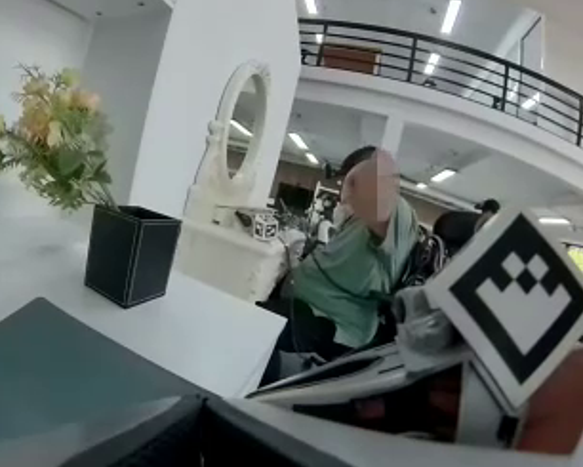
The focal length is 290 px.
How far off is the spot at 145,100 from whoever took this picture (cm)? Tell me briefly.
Approximately 48.9 cm.
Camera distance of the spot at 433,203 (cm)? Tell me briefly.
Estimated at 511.9 cm.
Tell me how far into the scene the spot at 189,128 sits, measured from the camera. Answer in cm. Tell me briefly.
About 106.5 cm.
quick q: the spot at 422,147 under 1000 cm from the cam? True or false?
True.
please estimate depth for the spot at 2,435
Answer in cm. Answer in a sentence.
It's roughly 9.6 cm from the lens.
